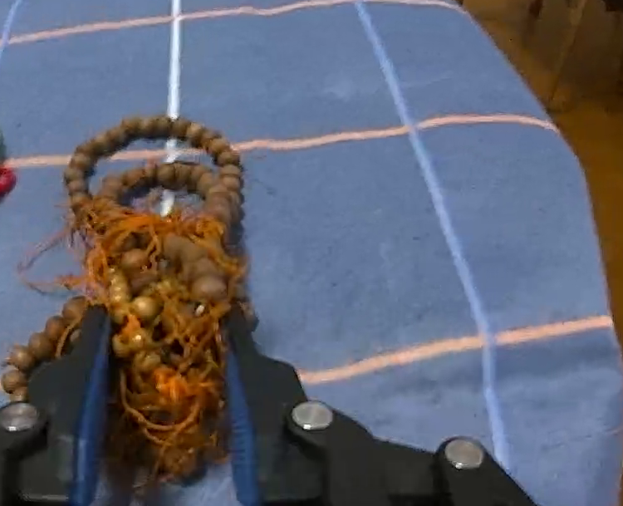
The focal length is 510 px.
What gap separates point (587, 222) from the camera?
0.561 ft

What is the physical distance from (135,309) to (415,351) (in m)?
0.075

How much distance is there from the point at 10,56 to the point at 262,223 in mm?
158

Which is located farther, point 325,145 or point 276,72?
point 276,72

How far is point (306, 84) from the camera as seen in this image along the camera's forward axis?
0.200 metres

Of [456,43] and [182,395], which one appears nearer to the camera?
[182,395]

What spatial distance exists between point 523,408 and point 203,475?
8.6cm

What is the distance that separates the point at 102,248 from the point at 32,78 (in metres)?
0.126

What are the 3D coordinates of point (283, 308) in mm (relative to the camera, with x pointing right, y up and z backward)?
(-8, -16, -145)

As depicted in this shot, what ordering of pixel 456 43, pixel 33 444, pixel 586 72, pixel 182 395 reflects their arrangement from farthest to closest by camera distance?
pixel 586 72, pixel 456 43, pixel 182 395, pixel 33 444

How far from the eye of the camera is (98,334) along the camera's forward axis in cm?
9.7

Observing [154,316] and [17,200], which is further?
[17,200]

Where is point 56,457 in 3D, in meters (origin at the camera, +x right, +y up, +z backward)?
(-0.036, -0.033, -0.067)

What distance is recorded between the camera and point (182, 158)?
0.577ft

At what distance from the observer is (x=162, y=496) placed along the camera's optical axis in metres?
0.111

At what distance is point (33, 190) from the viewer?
161 millimetres

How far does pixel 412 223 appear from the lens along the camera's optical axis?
16.3 centimetres

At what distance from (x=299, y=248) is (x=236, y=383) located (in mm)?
69

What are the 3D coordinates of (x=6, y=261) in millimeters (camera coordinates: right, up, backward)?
(-97, -5, -144)

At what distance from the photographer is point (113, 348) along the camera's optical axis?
0.336ft

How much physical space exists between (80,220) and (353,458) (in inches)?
4.55

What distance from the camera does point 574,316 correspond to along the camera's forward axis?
0.145 meters

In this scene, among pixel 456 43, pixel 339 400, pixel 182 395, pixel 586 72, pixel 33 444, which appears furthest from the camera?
pixel 586 72
